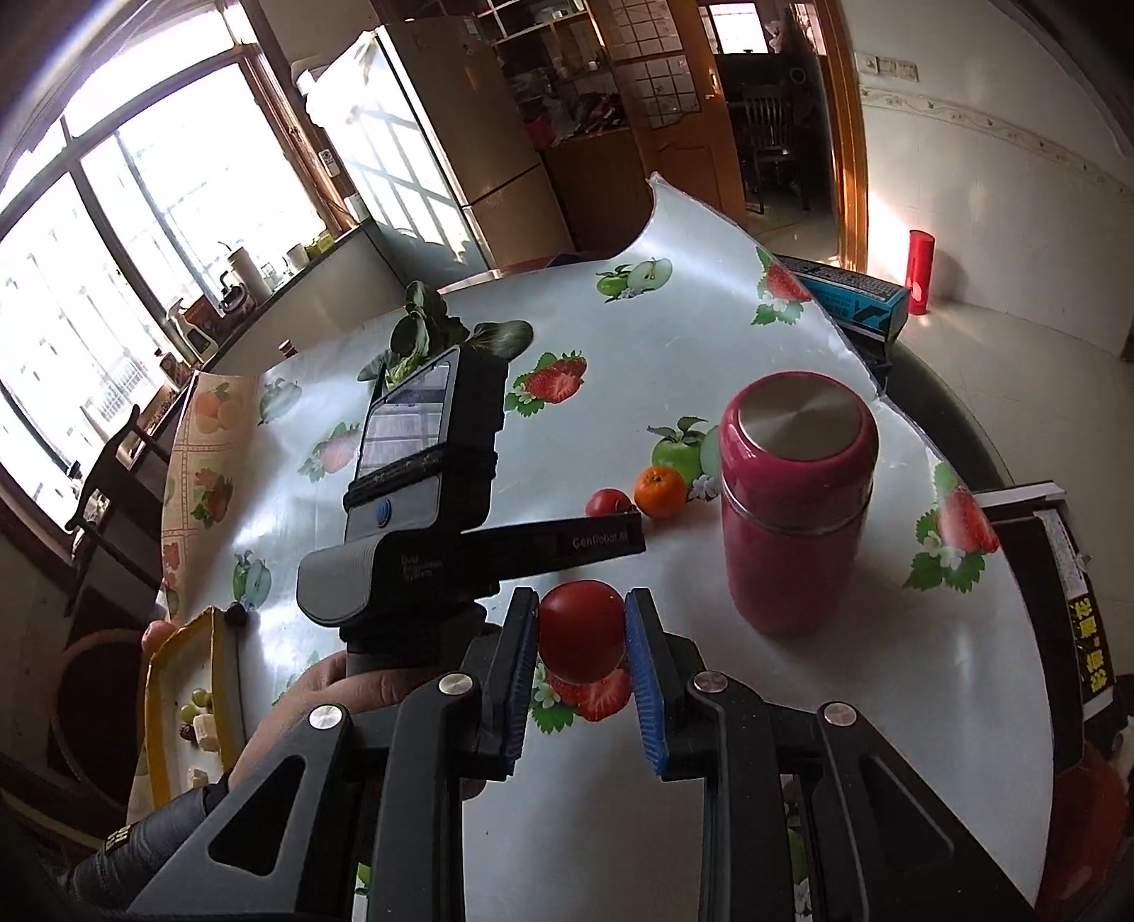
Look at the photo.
Does the small orange at pixel x=659, y=491 measure under 0.9 in across? Write 1 for yes and 0 for no.
Answer: 0
Destination is the pink bottle at pixel x=797, y=433. Moving the small orange at pixel x=659, y=491 there: closer to the camera or farther from the camera?
Answer: closer
